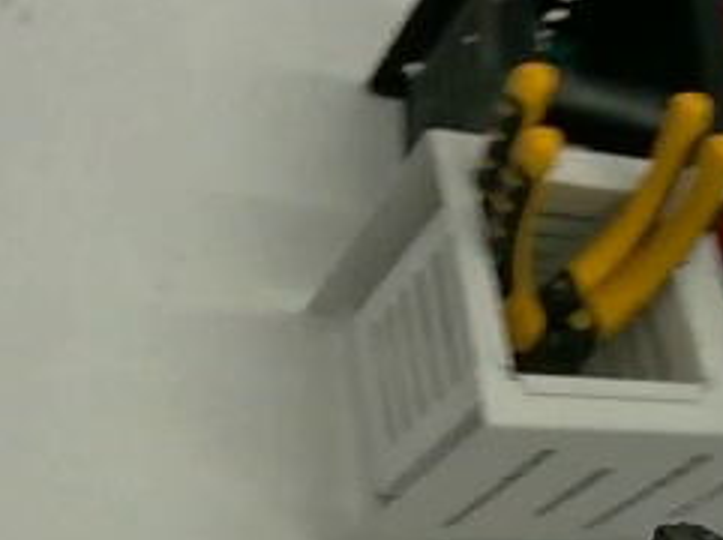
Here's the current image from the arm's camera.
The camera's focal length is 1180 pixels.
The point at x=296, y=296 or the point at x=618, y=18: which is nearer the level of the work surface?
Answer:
The point at x=296, y=296
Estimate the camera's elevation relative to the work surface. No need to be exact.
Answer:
40 cm
